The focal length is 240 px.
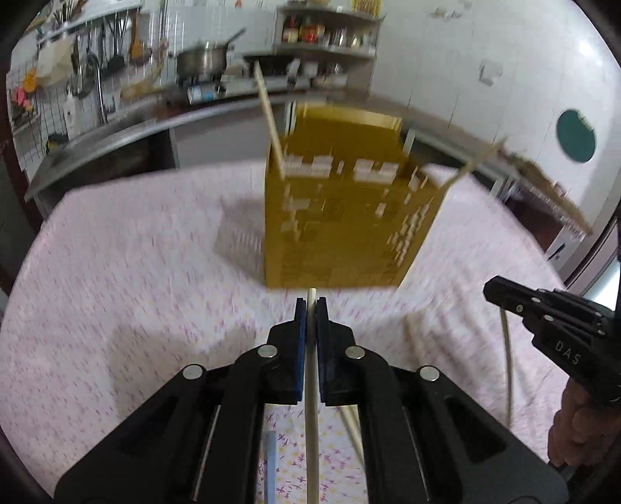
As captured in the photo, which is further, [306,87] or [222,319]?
[306,87]

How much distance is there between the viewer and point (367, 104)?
109.3 cm

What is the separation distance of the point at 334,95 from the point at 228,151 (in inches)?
27.26

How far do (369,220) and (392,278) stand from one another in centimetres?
9.4

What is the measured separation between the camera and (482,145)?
100.0cm

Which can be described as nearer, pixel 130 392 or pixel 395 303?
pixel 130 392

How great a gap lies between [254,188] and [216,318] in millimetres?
225

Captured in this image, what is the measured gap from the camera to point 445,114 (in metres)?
1.267

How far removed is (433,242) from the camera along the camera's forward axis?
33.3 centimetres

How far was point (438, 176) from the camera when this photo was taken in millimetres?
515

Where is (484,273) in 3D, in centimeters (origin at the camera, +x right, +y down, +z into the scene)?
(26.9, 4.0, 29.8)

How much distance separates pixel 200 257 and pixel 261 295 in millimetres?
91

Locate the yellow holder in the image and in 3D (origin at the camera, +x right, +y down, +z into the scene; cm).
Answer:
(342,218), at (2.6, -2.4, 19.1)

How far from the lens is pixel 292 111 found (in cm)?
110.0

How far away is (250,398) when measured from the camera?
57 millimetres

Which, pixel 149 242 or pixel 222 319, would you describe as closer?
pixel 222 319

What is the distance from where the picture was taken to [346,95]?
1.223 m

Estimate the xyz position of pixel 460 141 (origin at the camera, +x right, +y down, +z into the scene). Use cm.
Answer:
(72.0, -50.9, 89.8)
